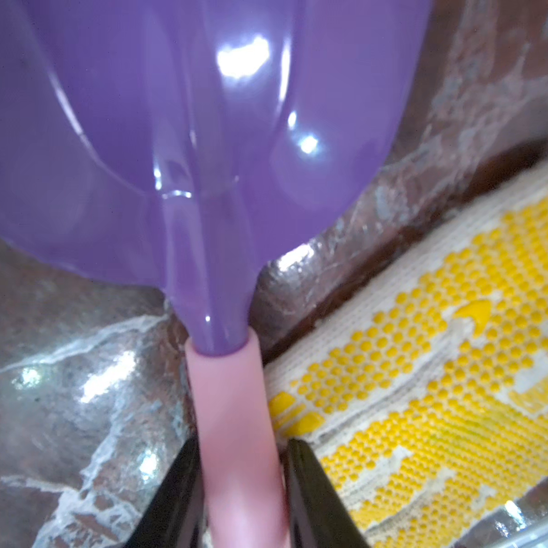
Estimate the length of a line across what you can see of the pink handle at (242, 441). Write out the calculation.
Physical size ≈ 1.9 cm
Endpoints: (200, 447), (274, 437)
Size in the image = √((274 − 200)² + (447 − 437)²) = 75 px
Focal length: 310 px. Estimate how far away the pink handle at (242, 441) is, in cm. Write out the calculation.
Depth = focal length × physical size ÷ size in the image = 310 × 1.9 ÷ 75 = 7.9 cm
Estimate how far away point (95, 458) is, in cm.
9.6
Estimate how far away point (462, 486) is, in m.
0.12
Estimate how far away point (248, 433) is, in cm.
7.4
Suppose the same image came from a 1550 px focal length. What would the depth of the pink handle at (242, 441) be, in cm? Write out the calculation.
Depth = focal length × physical size ÷ size in the image = 1550 × 1.9 ÷ 75 = 39.3 cm
